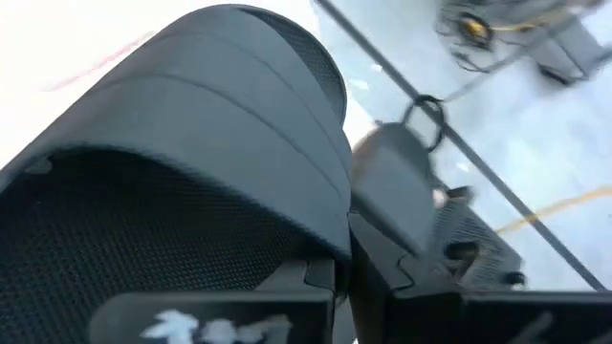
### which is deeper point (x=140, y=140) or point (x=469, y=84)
Point (x=469, y=84), by depth.

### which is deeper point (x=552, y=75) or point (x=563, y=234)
Point (x=552, y=75), by depth.

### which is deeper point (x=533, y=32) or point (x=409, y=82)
Point (x=533, y=32), by depth.

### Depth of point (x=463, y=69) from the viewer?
About 6.3 ft from the camera.

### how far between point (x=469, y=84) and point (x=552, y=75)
About 2.5 ft, straight-line.

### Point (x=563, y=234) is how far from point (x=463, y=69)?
I'd say 3.7 ft.

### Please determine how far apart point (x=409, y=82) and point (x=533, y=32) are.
About 4.1 ft apart.

